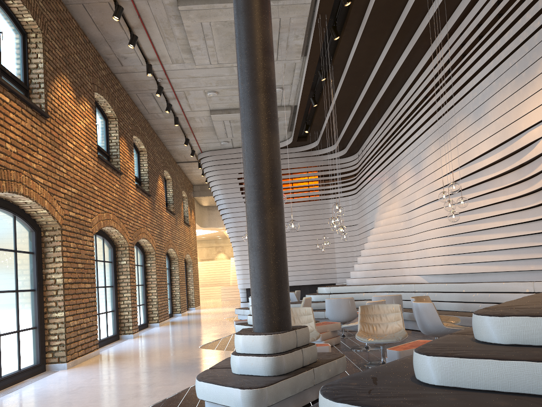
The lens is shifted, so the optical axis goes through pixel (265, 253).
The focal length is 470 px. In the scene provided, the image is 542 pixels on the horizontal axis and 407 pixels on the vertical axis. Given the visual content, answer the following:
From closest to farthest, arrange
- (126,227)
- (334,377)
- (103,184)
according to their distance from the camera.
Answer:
(334,377)
(103,184)
(126,227)

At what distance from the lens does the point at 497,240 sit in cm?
763

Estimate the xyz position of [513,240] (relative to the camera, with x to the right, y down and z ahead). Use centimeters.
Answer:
(388, -21, 731)

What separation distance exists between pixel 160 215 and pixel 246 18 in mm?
11199

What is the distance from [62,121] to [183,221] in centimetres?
1208

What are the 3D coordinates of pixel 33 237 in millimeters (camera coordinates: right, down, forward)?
(-3563, -251, 7167)

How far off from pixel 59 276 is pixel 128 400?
3.15 m

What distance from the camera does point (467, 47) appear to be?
7.47 m

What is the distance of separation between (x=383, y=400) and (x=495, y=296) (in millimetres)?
6399

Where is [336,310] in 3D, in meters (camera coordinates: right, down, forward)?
(1.34, 1.06, 8.83)

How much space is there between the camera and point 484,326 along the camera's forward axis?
279 centimetres

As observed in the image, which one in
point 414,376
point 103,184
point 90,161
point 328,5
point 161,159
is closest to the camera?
point 414,376

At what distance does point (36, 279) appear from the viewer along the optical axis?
713 centimetres

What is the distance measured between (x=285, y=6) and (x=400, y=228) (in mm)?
5446

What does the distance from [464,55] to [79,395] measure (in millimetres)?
7690

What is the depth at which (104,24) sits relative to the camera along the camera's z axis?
8.75m

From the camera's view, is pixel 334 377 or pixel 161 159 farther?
pixel 161 159

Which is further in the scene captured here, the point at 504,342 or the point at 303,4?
the point at 303,4

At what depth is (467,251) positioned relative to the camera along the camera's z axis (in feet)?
27.3

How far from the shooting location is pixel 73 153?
8.04 m

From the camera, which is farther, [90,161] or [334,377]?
[90,161]

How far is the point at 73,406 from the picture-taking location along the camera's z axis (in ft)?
16.0

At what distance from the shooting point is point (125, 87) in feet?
37.9
